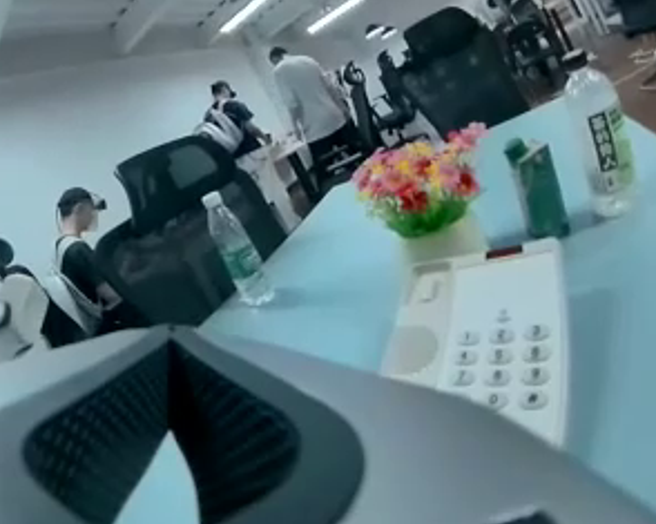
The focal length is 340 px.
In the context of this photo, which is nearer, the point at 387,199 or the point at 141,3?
the point at 387,199

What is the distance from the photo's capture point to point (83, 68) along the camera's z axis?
239.1cm

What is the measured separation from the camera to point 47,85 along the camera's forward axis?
208.8cm

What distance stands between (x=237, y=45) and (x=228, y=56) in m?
0.430

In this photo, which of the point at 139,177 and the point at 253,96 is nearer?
the point at 139,177

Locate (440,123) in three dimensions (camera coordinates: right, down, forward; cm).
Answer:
(50.1, -54.0, 142.4)

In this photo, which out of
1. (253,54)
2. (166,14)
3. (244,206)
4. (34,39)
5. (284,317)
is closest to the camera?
(284,317)

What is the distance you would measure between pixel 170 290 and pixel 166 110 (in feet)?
11.287

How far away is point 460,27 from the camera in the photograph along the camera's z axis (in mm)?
1278

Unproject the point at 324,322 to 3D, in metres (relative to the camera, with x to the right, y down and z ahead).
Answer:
(-0.003, 0.089, 0.539)

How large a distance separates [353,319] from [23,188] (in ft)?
9.524

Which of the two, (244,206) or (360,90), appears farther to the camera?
(360,90)

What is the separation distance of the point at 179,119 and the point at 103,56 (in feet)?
3.840

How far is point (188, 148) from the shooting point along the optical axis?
2.452 ft

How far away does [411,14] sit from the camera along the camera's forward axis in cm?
448.9

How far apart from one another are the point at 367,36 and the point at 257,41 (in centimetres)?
173.3

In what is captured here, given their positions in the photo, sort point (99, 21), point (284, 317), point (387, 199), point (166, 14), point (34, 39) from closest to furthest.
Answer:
point (387, 199) → point (284, 317) → point (34, 39) → point (99, 21) → point (166, 14)

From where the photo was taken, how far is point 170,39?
11.144 feet

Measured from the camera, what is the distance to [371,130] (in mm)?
2312

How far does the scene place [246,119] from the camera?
3016 mm

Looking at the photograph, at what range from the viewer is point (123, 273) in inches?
22.68

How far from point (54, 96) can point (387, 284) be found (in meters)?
3.358

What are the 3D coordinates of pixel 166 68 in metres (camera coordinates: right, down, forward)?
(-1.822, -2.317, 3.282)
